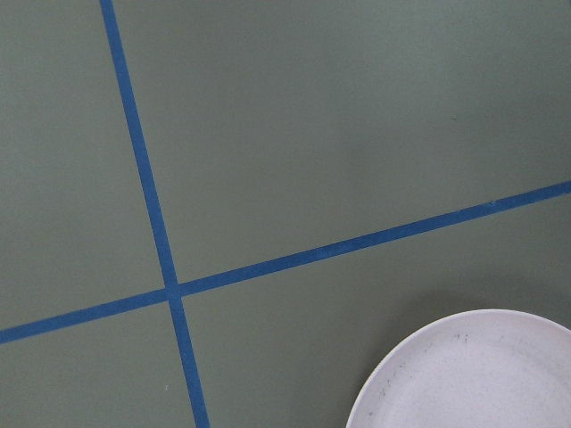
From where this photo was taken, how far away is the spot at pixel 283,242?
It's roughly 32.9 cm from the lens.
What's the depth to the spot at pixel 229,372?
Looks like 31.5 cm.
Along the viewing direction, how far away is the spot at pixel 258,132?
Around 33.9 cm.
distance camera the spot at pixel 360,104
34.6 cm or so.
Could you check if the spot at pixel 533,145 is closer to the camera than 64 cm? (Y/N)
Y
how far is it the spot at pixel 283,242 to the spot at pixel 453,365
My estimate is 16.0 cm.
